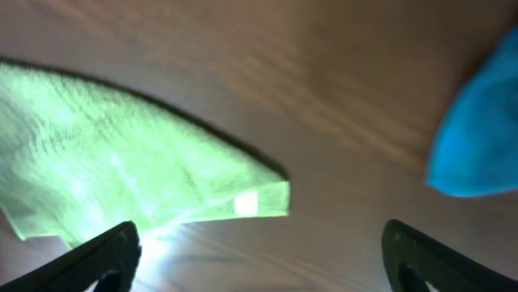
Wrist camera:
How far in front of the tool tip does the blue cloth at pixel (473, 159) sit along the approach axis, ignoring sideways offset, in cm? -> About 19.2 centimeters
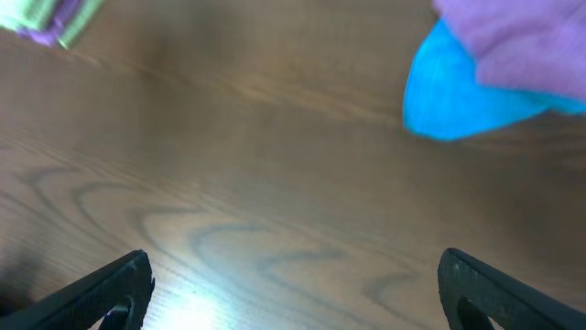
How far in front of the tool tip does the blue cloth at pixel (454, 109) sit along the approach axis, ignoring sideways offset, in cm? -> About 32.3 centimeters
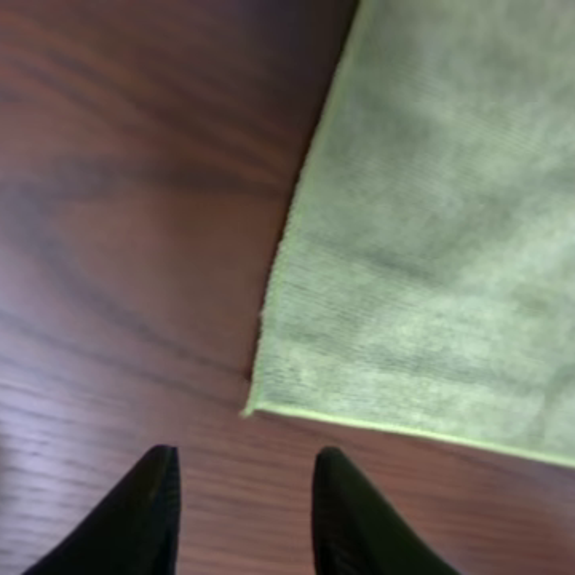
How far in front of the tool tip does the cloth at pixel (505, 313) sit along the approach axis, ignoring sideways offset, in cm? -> About 13.6 centimeters
